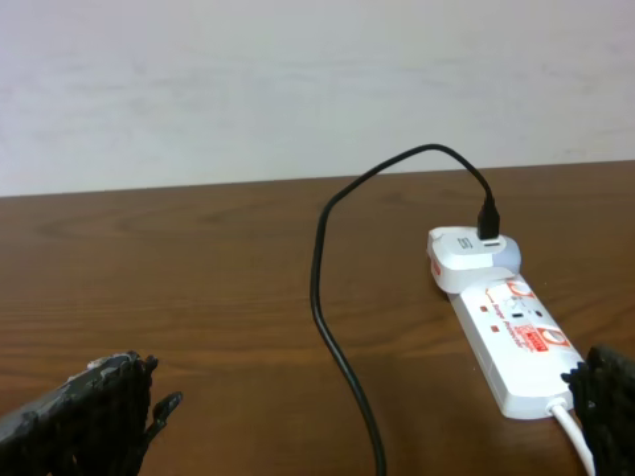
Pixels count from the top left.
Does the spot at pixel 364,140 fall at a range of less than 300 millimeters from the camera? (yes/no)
no

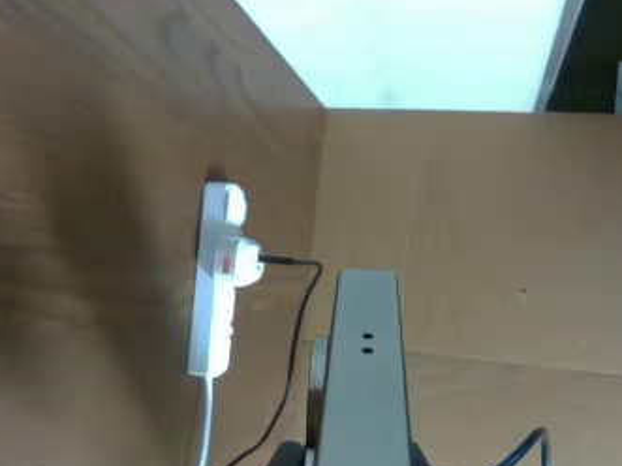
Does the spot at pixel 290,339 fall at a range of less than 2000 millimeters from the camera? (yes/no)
yes

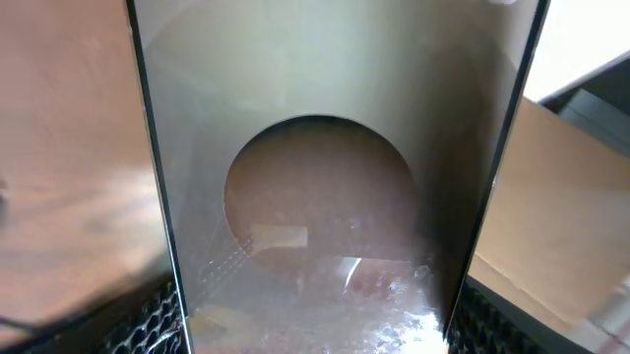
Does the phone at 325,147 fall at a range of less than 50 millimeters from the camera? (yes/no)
no

